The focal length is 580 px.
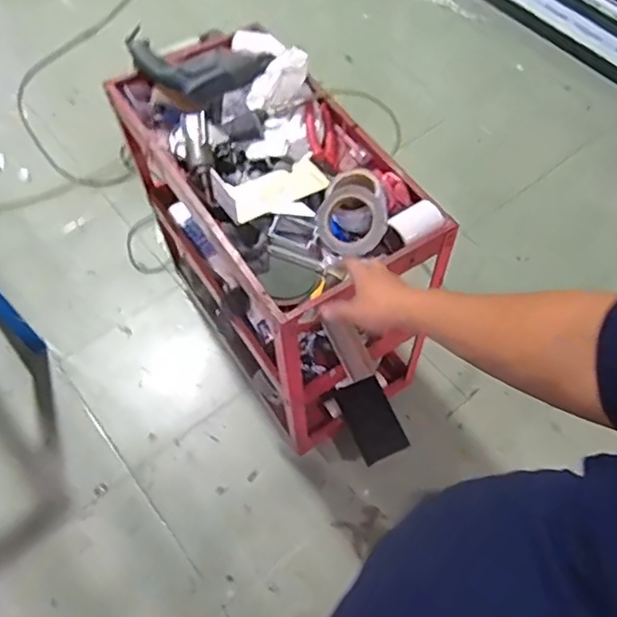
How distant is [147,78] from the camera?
117.4cm

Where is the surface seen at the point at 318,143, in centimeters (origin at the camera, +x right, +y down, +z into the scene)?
(1.9, -31.2, 110.7)

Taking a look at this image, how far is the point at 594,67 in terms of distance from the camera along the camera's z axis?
2.25 metres

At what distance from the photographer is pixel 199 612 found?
1.32m

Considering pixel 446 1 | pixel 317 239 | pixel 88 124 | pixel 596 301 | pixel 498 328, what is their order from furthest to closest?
pixel 446 1, pixel 88 124, pixel 317 239, pixel 498 328, pixel 596 301

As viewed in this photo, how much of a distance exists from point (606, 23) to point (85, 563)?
2.56 meters

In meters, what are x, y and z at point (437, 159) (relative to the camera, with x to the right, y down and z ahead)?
(0.508, -0.589, 2.285)

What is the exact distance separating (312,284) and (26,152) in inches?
63.04

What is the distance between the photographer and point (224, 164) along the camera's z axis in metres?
1.09

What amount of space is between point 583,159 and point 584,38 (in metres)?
0.54

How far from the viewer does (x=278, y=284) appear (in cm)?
99.0

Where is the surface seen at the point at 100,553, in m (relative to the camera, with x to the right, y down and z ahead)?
(-0.496, 0.586, 1.385)

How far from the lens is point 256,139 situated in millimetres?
1098

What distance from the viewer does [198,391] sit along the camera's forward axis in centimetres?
160.6

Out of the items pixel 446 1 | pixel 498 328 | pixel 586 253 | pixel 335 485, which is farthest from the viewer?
pixel 446 1

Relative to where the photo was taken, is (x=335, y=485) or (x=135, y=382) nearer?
(x=335, y=485)

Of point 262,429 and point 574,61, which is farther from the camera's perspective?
point 574,61

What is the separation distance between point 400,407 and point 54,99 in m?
1.77

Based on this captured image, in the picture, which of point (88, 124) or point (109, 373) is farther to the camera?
point (88, 124)

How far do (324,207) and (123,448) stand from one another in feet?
3.02

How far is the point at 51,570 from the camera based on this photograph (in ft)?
4.53

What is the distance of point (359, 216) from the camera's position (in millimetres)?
1010

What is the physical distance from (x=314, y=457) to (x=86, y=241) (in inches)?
40.17
